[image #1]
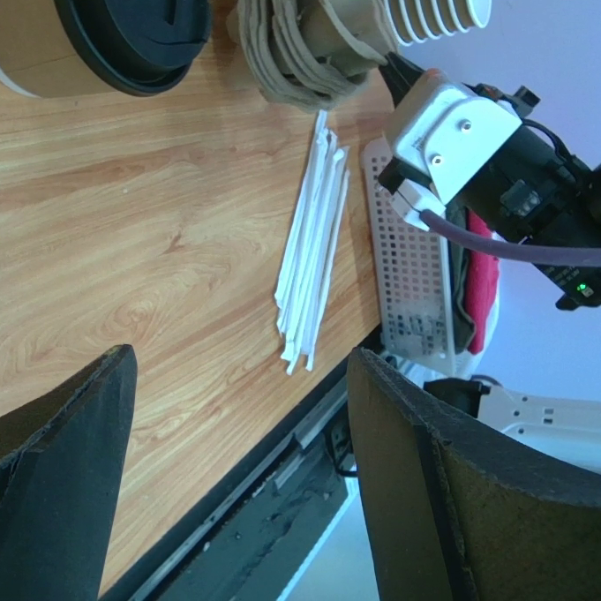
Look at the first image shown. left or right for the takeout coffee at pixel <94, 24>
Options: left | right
left
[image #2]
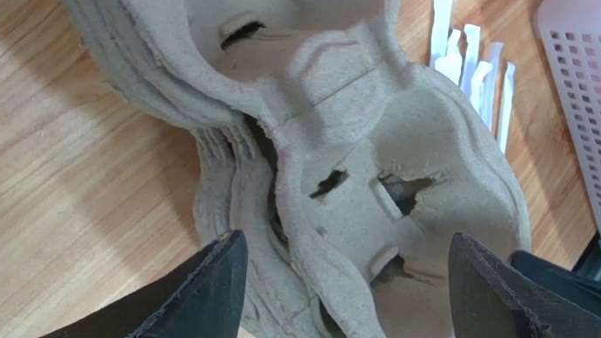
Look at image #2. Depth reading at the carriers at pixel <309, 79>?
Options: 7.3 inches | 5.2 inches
7.3 inches
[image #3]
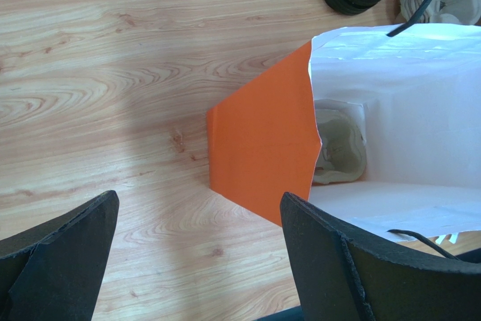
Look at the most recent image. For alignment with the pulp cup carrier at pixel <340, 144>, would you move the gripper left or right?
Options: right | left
right
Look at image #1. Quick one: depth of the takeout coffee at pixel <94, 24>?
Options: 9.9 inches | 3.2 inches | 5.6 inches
9.9 inches
